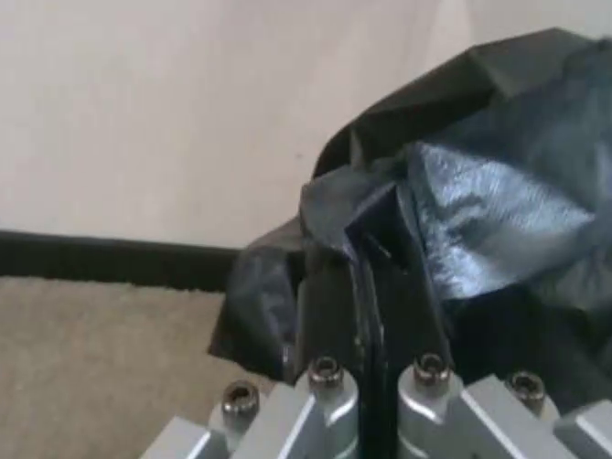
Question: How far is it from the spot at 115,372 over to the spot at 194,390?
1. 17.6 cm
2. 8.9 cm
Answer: 2

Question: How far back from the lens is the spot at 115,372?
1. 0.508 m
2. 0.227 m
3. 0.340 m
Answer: 1

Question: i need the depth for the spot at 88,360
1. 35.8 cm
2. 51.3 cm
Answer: 2

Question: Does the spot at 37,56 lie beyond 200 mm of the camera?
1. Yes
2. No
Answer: 1

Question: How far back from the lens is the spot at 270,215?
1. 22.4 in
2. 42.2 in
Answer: 1

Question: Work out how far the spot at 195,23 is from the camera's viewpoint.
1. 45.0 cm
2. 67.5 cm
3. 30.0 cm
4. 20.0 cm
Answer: 1

